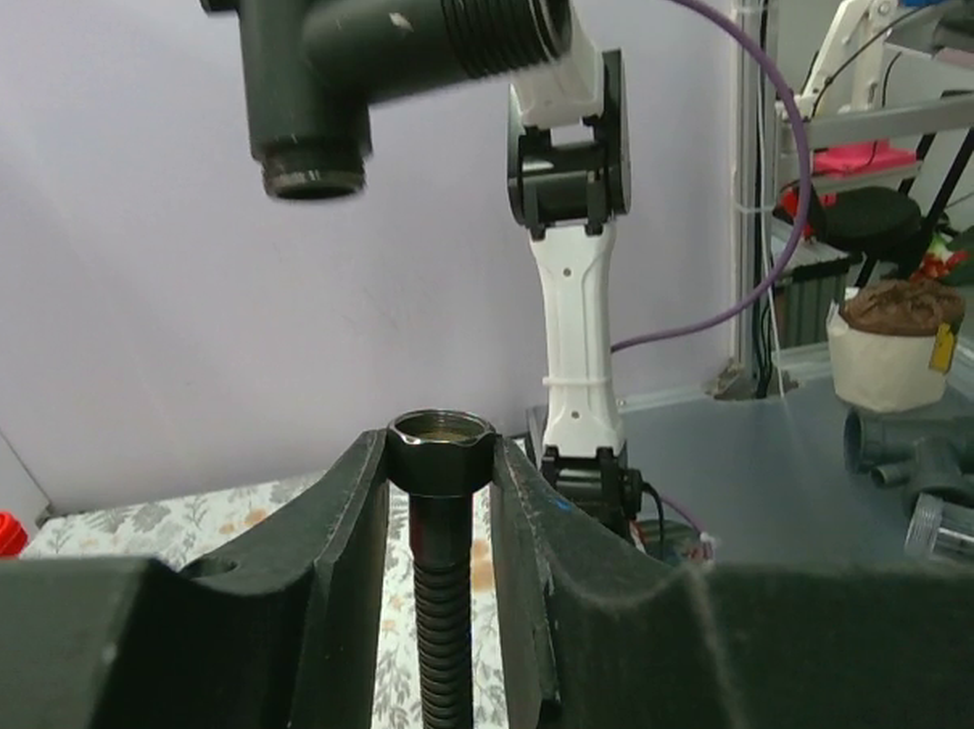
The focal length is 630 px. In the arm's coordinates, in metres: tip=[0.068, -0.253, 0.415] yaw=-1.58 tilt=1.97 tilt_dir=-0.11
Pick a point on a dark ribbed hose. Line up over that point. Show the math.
Dark ribbed hose: pixel (443, 591)
Spot straight below the gripper: (440, 448)
Error right in the image ~ -0.006 m
Error up in the image ~ -0.016 m
Image right, in the arm's axes = (cos(yaw), sin(yaw)) = (cos(-1.58), sin(-1.58)) = (-0.009, -1.000)
Image up, in the arm's axes = (-sin(yaw), cos(yaw)) = (1.000, -0.009)
Move = error right * image right + error up * image up = -0.006 * (-0.009, -1.000) + (-0.016) * (1.000, -0.009) = (-0.016, 0.006) m
New position = tip + move = (0.068, -0.253) + (-0.016, 0.006) = (0.052, -0.247) m
Distance to move = sqrt((-0.016)**2 + 0.006**2) = 0.017 m
Lined up already (within 0.02 m)? 0.017 < 0.02, so yes
